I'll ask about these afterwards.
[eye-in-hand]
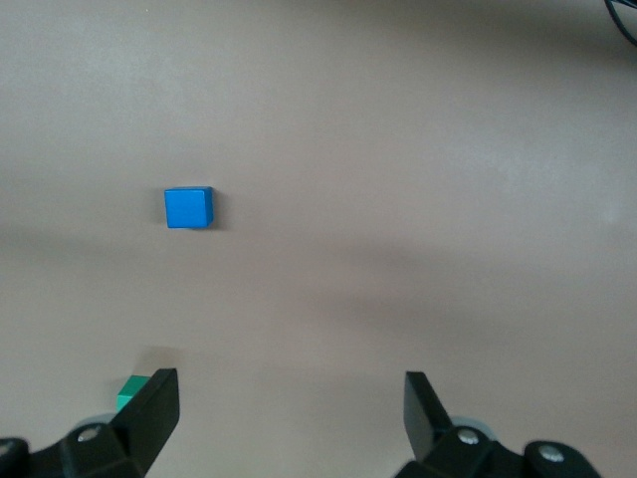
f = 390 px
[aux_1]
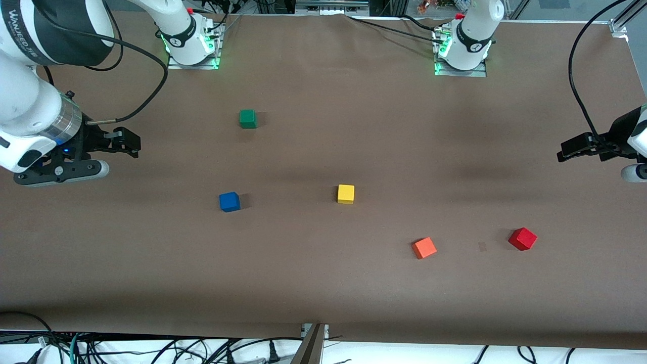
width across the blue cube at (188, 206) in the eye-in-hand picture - 6.2 centimetres
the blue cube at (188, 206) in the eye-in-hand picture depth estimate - 48.4 centimetres
